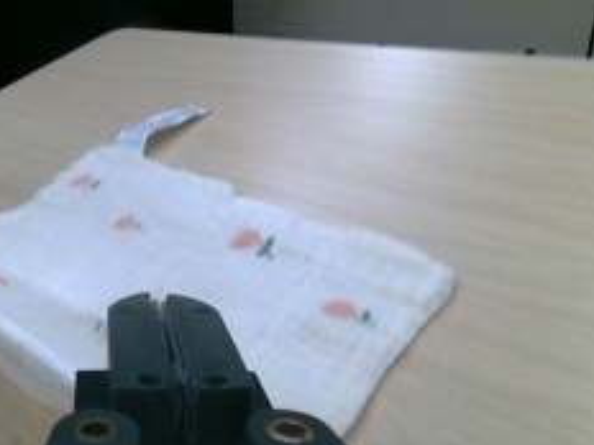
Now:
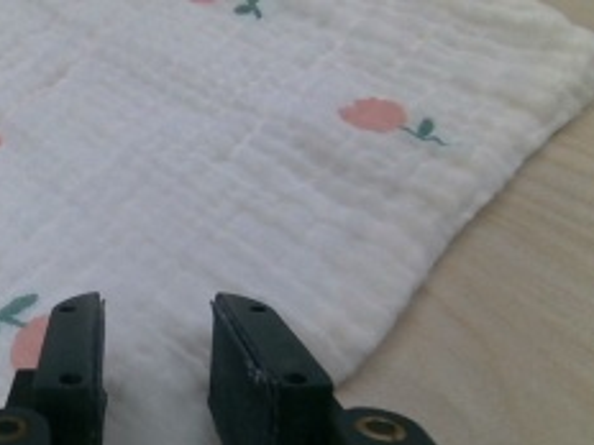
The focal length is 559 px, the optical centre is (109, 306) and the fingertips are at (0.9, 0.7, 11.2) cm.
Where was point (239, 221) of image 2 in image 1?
[275, 368]
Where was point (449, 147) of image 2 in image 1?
[379, 325]
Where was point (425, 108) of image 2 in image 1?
[365, 306]
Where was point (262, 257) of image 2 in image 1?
[290, 386]
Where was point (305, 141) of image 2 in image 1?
[305, 325]
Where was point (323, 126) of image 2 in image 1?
[313, 316]
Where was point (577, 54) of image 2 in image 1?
[436, 277]
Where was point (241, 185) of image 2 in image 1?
[274, 349]
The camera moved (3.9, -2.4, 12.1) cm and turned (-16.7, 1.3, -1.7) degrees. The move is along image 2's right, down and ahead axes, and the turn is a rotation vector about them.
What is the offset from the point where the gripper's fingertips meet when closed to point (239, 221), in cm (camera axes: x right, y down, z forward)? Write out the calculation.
Match in image 1: (275, 368)
Lens distortion: small
Without the rotation = (275, 368) rotated by (16.7, -1.3, 1.7) degrees = (263, 209)
Parallax in x = 263 − 239 = 24 px
Pixels from centre = 263 − 109 = 154 px
Depth = (focal length × move right − pixels from centre × move ahead) / parallax = (559 × 3.9 − 154 × 12.1) / 24 = (2180.1 − 1863.4) / 24 = 316.7 / 24 = 13.2 cm
Right of the camera = (x − centre x) × depth / focal length = (239 − 109) × 13.2 / 559 = 3.1 cm
Down from the camera = (y − centre y) × depth / focal length = (221 − 306) × 13.2 / 559 = -2.0 cm
Offset = (right, down, depth) − fingertips = (3.1, -2.0, 13.2) − (0.9, 0.7, 11.2) = (2.2, -2.7, 2.0) cm
Would closing now pinch that exact spot? no
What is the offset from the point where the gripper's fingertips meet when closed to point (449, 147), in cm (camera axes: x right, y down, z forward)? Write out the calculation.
Match in image 1: (379, 325)
Lens distortion: small
Without the rotation = (379, 325) rotated by (16.7, -1.3, 1.7) degrees = (373, 168)
Parallax in x = 373 − 449 = -76 px
Pixels from centre = 373 − 109 = 264 px
Depth = (focal length × move right − pixels from centre × move ahead) / parallax = (559 × 3.9 − 264 × 12.1) / (-76) = (2180.1 − 3194.4) / (-76) = -1014.3 / (-76) = 13.3 cm
Right of the camera = (x − centre x) × depth / focal length = (449 − 109) × 13.3 / 559 = 8.1 cm
Down from the camera = (y − centre y) × depth / focal length = (147 − 306) × 13.3 / 559 = -3.8 cm
Offset = (right, down, depth) − fingertips = (8.1, -3.8, 13.3) − (0.9, 0.7, 11.2) = (7.2, -4.5, 2.1) cm
Would closing now pinch that exact spot? no
